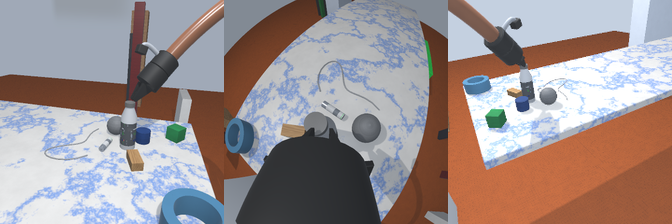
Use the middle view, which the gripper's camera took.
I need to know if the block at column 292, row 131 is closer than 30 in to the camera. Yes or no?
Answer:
Yes
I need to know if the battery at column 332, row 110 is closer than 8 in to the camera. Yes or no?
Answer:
No
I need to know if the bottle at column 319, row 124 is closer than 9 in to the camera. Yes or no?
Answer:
Yes
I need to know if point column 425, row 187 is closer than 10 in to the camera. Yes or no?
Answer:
No
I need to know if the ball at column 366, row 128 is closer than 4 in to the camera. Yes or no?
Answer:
No
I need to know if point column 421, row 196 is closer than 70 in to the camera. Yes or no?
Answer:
Yes
